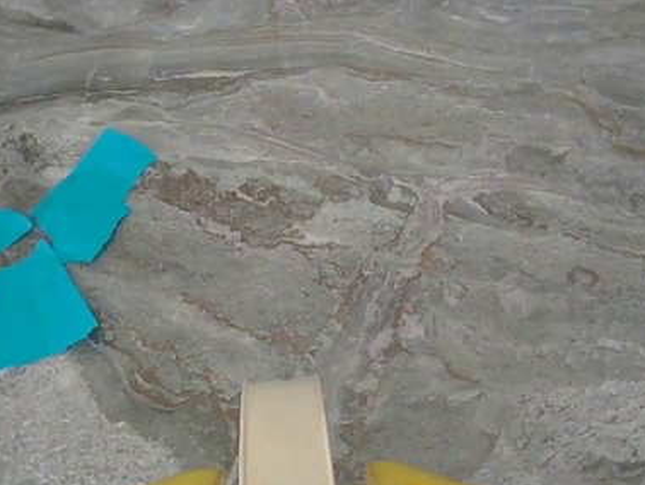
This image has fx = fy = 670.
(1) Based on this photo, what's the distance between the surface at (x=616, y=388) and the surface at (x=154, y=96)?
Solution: 32.0 cm
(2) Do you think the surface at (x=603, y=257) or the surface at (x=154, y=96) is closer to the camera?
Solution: the surface at (x=603, y=257)
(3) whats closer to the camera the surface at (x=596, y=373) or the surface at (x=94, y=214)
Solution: the surface at (x=596, y=373)
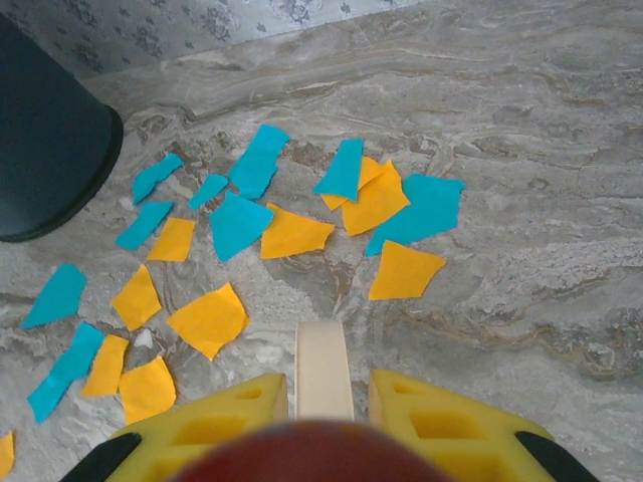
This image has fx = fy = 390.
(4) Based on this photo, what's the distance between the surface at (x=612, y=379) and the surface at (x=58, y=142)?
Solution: 56.6 cm
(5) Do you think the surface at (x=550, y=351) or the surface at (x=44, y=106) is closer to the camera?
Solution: the surface at (x=550, y=351)
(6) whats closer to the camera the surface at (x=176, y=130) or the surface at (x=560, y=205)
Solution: the surface at (x=560, y=205)
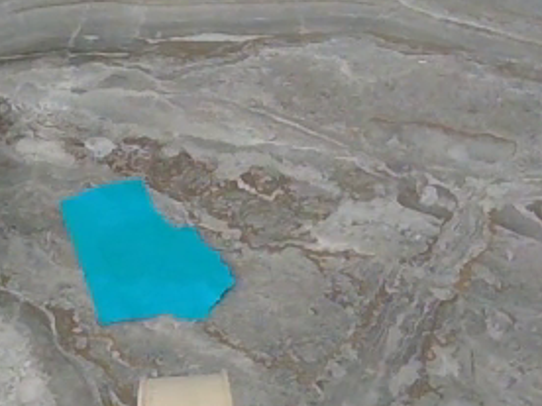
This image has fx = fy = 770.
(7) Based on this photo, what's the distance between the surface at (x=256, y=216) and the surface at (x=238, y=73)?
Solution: 9.7 cm
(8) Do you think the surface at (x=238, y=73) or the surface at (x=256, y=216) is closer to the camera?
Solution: the surface at (x=256, y=216)
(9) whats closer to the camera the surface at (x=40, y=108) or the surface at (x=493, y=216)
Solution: the surface at (x=493, y=216)
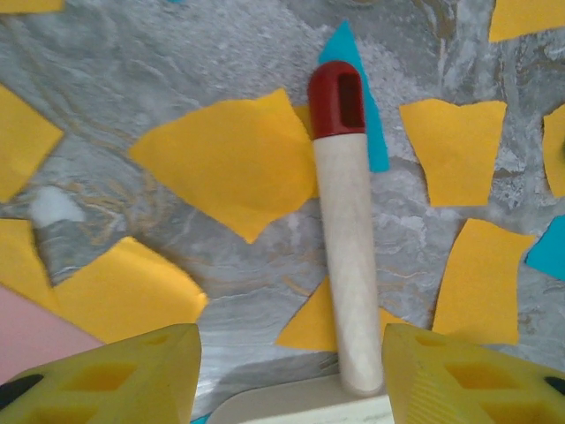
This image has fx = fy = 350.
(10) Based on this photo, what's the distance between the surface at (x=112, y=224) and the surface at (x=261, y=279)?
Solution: 7.1 cm
